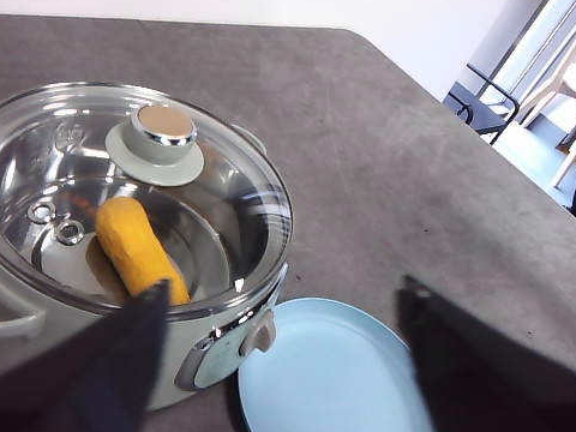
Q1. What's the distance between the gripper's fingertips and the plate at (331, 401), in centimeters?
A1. That's about 38.5 centimeters.

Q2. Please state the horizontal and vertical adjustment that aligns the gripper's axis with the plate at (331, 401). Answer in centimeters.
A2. Shift 4.0 centimeters to the right and 27.4 centimeters down.

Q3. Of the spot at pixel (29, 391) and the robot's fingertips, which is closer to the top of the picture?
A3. The robot's fingertips are nearer the top of the picture than the spot at pixel (29, 391).

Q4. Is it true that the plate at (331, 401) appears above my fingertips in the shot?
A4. No.

